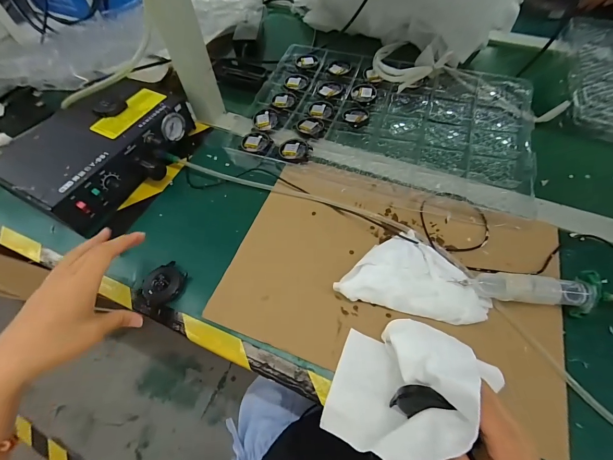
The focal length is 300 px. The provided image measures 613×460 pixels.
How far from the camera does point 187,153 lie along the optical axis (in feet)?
1.549

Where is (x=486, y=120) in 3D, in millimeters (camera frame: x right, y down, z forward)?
(297, -181, 489)

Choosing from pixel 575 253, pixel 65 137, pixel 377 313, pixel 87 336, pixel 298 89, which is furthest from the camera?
pixel 298 89

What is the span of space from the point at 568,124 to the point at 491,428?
51.0 centimetres

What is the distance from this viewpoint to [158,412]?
937mm

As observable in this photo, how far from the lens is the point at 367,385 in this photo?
0.956ft

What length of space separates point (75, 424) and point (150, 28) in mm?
1139

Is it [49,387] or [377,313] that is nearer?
[377,313]

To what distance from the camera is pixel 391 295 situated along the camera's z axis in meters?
0.319

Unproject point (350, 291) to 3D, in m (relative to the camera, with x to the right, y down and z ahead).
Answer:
(0.048, 0.067, 0.322)

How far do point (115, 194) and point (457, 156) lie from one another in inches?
19.54

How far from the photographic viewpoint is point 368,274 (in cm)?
32.4

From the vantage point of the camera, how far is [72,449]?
888 millimetres

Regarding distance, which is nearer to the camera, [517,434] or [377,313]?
[517,434]

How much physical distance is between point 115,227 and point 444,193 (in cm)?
46.3

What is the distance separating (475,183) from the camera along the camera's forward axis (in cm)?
41.4

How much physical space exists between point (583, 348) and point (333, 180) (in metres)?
0.333

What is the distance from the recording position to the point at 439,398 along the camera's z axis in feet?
0.784

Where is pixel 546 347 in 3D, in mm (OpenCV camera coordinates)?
(243, 119, 300)

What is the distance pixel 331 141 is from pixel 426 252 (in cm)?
22.9

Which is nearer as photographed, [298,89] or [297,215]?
[297,215]

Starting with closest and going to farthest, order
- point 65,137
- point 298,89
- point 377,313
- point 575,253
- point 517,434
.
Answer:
point 517,434
point 377,313
point 575,253
point 65,137
point 298,89

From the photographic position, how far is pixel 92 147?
0.401 m
